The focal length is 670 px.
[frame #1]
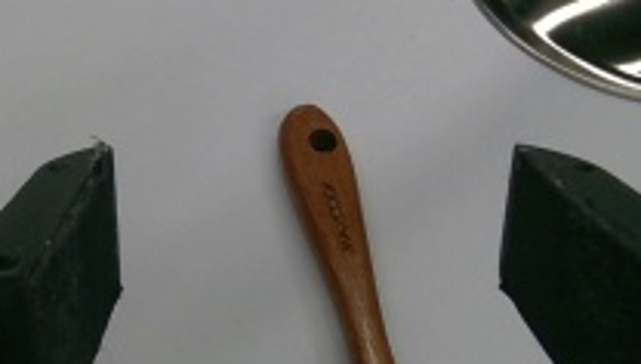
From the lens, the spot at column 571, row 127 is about 256 mm away.
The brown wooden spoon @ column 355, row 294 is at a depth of 199 mm.
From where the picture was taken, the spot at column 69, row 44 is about 246 mm away.
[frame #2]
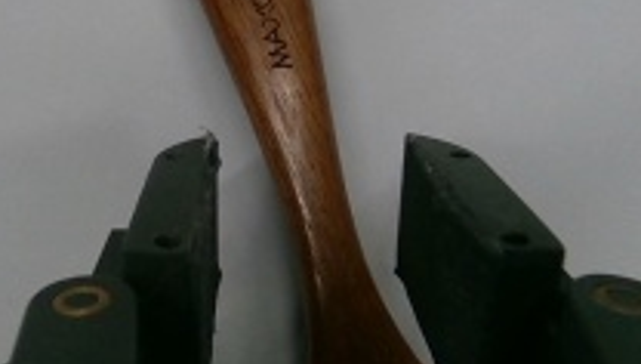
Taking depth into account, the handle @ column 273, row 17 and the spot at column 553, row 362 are 73 mm apart.
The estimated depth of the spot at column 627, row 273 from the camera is 132 mm.
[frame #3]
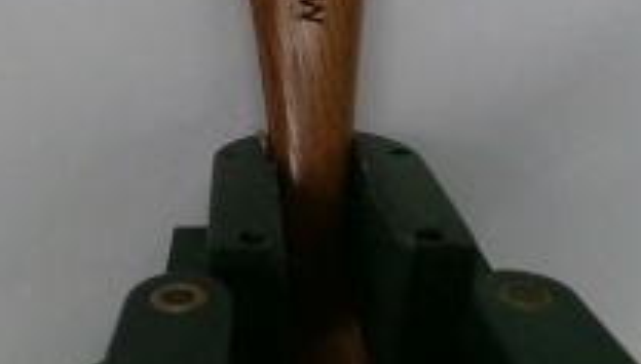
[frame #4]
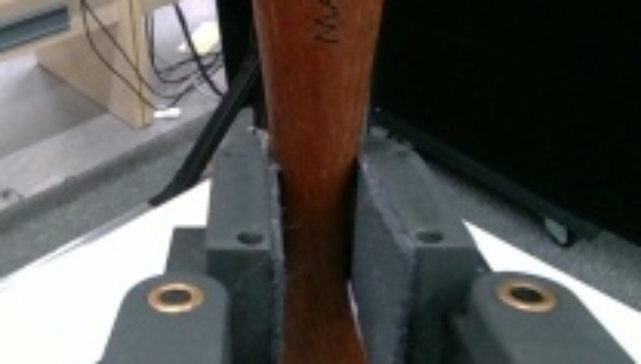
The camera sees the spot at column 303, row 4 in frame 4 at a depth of 88 mm.
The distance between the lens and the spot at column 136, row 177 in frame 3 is 107 mm.
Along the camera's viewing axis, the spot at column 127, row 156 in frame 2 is 122 mm out.
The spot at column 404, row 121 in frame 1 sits 247 mm from the camera.
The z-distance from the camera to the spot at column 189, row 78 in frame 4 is 1883 mm.
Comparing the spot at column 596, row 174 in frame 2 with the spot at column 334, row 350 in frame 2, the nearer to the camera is the spot at column 334, row 350 in frame 2.
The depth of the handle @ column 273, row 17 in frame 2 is 118 mm.
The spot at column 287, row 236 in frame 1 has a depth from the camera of 217 mm.
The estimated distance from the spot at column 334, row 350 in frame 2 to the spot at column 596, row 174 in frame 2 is 61 mm.
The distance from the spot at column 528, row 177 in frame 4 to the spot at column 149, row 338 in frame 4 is 1394 mm.
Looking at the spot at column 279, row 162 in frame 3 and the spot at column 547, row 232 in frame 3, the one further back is the spot at column 547, row 232 in frame 3.
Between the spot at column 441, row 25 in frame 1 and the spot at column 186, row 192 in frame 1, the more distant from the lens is the spot at column 441, row 25 in frame 1.
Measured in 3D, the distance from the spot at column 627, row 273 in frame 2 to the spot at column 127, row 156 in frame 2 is 95 mm.
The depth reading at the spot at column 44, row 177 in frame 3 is 105 mm.
